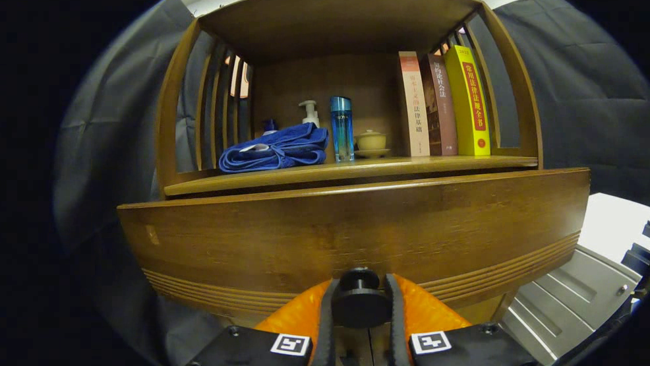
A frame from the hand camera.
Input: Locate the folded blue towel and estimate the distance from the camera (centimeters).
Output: (276, 150), 34 cm
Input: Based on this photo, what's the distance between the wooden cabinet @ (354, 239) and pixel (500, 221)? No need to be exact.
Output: 13 cm
